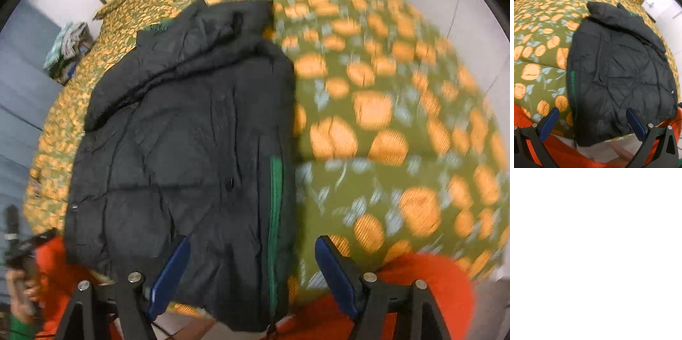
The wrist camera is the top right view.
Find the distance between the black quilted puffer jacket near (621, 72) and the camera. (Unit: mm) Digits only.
164
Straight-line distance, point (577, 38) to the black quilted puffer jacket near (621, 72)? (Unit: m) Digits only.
0.123
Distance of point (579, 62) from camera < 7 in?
Yes
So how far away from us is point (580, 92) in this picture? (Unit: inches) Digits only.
4.7
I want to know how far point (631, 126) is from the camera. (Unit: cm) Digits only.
8.5
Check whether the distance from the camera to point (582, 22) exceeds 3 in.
Yes
